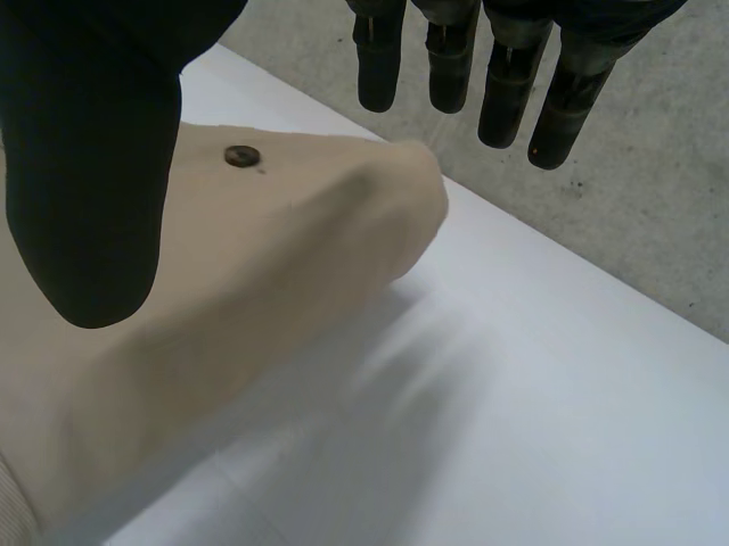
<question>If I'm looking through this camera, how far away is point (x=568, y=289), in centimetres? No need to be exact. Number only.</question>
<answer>48</answer>
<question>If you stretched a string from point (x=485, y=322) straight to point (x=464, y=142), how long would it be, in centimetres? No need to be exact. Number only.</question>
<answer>34</answer>
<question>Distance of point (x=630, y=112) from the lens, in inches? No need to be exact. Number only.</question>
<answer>21</answer>
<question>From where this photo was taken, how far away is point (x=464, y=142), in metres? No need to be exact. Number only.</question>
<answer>0.64</answer>
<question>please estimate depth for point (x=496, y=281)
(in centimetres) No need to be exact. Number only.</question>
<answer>44</answer>
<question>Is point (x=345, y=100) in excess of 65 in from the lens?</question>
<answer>no</answer>
